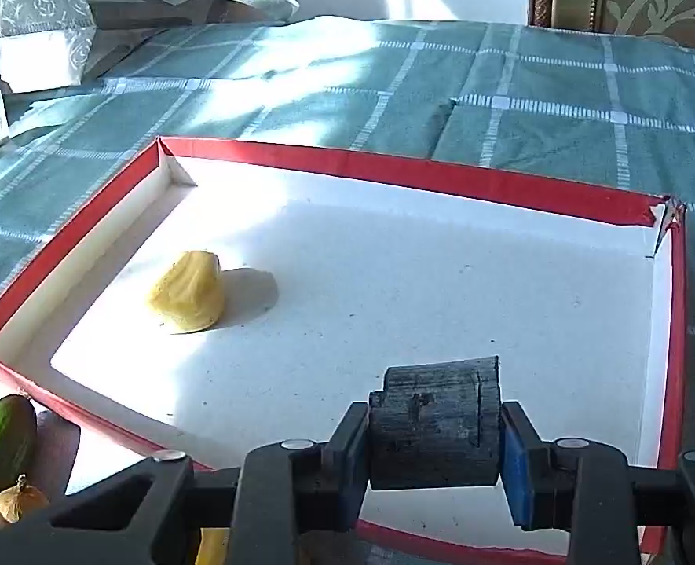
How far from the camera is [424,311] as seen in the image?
0.903 feet

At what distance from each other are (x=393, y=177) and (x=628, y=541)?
0.273 m

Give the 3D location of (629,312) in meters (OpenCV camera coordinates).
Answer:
(0.133, 0.015, 0.257)

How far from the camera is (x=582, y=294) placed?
268 mm

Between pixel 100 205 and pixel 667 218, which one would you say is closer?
pixel 667 218

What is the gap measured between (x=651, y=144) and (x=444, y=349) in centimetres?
23.5

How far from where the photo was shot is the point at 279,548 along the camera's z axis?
0.067 m

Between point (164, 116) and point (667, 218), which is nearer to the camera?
point (667, 218)

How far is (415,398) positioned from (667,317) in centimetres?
15.9

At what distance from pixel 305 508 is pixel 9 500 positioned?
178 mm

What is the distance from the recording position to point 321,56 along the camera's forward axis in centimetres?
51.4

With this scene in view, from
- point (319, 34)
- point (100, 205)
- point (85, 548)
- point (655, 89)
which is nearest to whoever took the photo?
point (85, 548)

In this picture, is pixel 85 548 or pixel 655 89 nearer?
pixel 85 548

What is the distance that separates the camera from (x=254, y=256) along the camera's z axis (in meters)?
0.318

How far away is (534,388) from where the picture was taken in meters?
0.237

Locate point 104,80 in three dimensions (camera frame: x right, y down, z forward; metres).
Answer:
(-0.250, -0.198, 0.532)

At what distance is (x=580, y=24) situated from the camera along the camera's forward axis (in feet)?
1.870

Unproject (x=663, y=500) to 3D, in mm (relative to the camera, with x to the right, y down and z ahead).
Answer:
(48, 35, 78)

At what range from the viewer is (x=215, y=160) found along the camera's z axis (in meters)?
0.361

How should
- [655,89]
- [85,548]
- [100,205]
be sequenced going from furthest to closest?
1. [655,89]
2. [100,205]
3. [85,548]

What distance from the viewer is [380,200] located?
0.328 m

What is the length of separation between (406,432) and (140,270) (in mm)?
240

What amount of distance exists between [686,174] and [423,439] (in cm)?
31.3
